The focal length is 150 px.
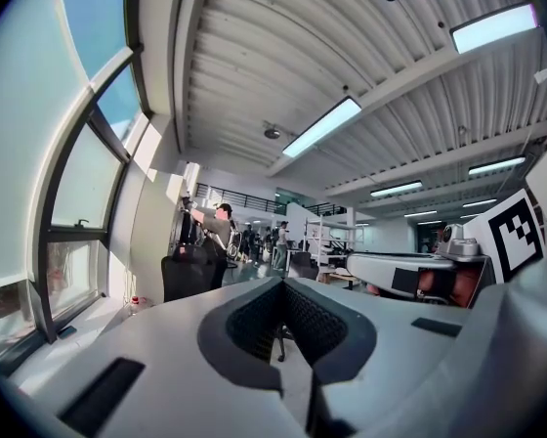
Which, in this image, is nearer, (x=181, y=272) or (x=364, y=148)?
(x=181, y=272)

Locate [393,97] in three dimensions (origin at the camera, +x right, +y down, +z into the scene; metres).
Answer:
(1.151, -1.154, 0.888)

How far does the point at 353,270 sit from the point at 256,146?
2604mm

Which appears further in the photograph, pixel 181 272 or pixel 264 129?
pixel 264 129

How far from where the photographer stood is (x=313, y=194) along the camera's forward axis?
3.749m

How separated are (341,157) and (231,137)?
193.1 cm

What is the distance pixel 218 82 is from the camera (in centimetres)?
116.5

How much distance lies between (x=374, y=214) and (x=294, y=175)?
9.720ft

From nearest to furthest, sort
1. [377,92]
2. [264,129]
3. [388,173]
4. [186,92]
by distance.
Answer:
[377,92] < [186,92] < [264,129] < [388,173]

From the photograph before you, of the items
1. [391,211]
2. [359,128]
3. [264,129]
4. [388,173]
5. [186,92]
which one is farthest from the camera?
[391,211]

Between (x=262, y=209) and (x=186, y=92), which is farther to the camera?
(x=262, y=209)

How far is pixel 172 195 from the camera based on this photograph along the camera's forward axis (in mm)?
1397

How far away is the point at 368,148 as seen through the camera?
194.1 cm

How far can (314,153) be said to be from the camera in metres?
2.329

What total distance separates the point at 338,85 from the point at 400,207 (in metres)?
4.319

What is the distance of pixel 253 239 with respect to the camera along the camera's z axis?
5.017m

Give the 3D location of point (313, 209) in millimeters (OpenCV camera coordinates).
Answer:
(1363, -312, 4958)

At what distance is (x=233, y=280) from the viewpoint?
125.71 inches

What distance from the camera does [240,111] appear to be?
1.602m

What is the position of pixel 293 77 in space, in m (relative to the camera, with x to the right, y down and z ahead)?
(0.183, -1.376, 1.067)

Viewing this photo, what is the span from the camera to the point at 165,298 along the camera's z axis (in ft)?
3.541

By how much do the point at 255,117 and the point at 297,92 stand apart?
678 mm

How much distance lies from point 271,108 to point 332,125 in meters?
0.789
